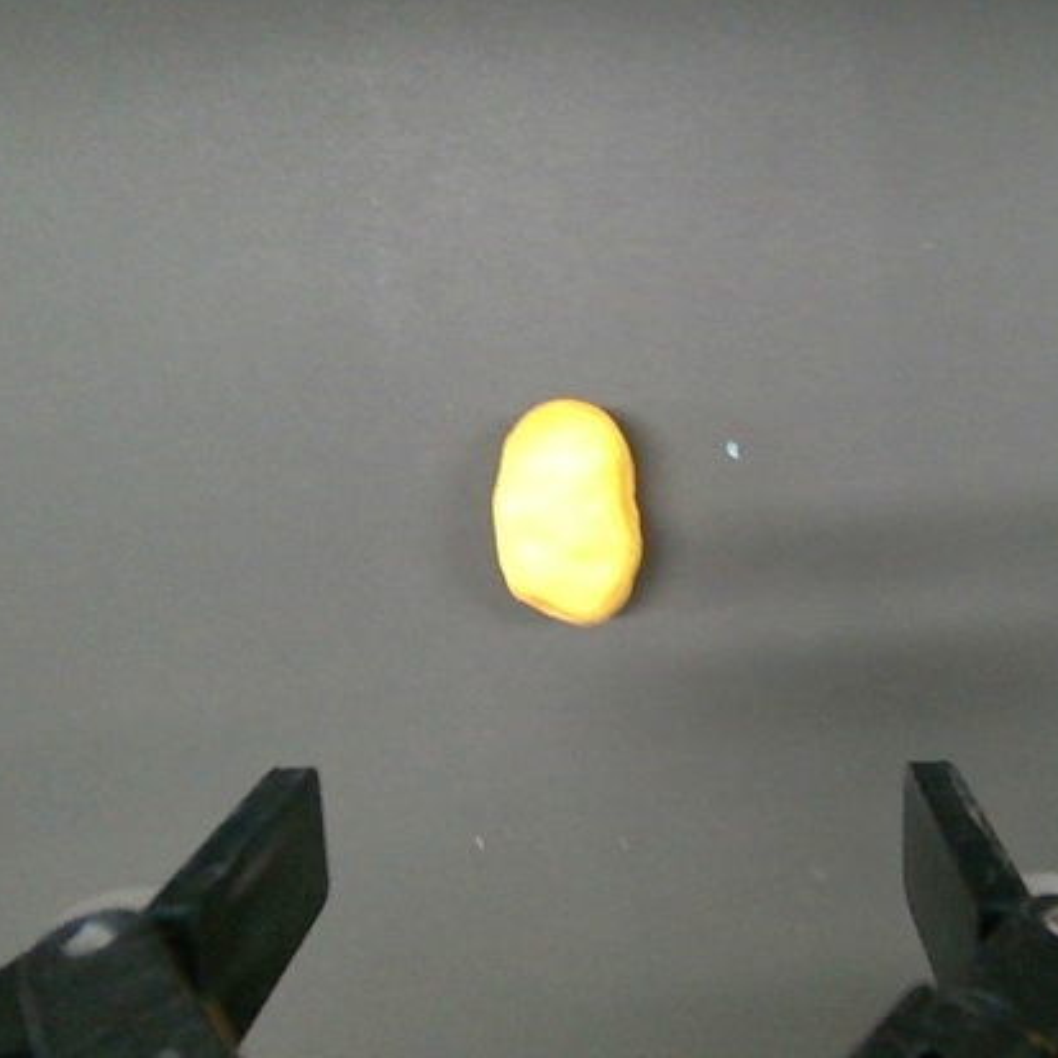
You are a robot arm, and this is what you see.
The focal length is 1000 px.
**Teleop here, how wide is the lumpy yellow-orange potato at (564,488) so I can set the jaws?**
Approximately 0.057 meters

